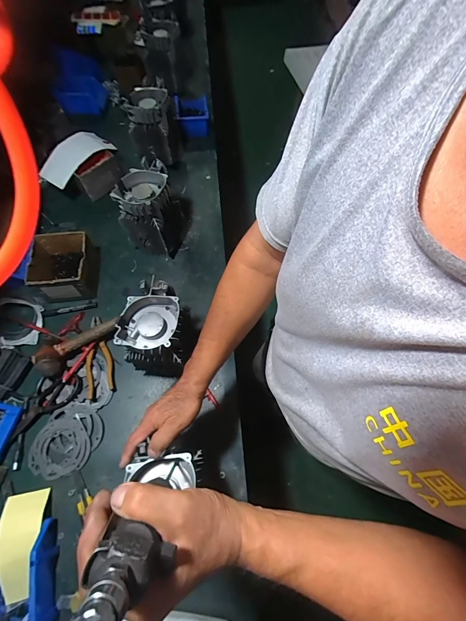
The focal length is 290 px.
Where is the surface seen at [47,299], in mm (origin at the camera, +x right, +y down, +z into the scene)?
(-513, -29, 802)

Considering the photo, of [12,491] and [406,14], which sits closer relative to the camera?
[406,14]

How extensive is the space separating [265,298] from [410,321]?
0.880 feet

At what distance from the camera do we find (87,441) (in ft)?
2.12

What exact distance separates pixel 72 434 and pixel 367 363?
0.67 meters

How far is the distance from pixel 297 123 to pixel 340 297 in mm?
174

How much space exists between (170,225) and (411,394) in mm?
739

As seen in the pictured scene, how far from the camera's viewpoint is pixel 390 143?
18.1 cm

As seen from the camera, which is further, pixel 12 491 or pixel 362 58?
pixel 12 491

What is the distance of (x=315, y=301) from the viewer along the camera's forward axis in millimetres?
243

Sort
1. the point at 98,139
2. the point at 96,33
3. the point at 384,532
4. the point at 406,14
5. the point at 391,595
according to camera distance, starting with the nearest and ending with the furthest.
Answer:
the point at 406,14, the point at 391,595, the point at 384,532, the point at 98,139, the point at 96,33

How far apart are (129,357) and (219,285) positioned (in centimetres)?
28.0

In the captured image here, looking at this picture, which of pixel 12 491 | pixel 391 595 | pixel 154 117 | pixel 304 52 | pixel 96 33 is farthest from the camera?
pixel 304 52

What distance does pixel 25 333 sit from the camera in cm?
75.0

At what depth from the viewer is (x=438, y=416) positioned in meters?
0.17

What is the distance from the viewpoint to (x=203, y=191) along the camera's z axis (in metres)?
1.02

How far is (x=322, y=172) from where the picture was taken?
0.22m

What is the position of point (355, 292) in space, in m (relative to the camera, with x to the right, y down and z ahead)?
(0.086, -0.013, 0.204)

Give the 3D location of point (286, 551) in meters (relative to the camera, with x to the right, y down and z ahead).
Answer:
(0.045, 0.200, 0.241)

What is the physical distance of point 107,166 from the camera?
3.098ft

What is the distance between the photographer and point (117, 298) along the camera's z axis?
31.90 inches

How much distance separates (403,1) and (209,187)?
0.93m

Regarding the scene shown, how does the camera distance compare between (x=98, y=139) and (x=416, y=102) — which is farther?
(x=98, y=139)
